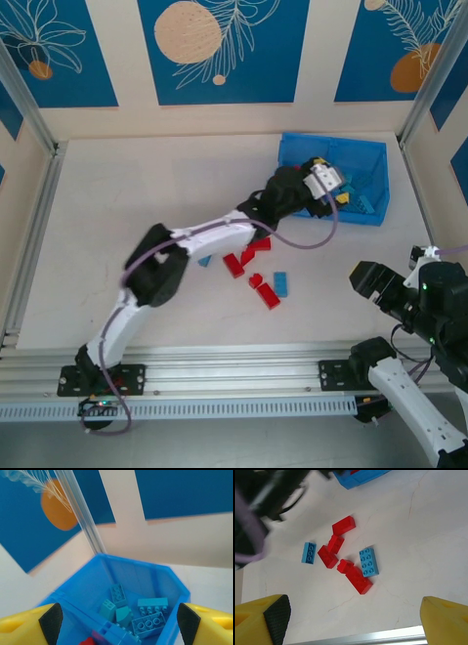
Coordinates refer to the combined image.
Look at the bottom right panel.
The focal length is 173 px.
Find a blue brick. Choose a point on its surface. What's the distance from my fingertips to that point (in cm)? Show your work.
Where the fingertips would meet: pixel (354, 603), depth ~ 9.4 cm
Blue brick: pixel (368, 561), depth ~ 39.9 cm
Forward = object depth - fingertip depth = 39.9 - 9.4 = 30.5 cm
Right of the fingertips ~ 3.8 cm
Down from the fingertips ~ 1.3 cm
Total distance = sqrt(forward**2 + right**2 + down**2) = sqrt(30.5**2 + 3.8**2 + 1.3**2) = 30.8 cm
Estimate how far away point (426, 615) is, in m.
0.086
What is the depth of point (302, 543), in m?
0.589
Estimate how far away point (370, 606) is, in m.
0.391
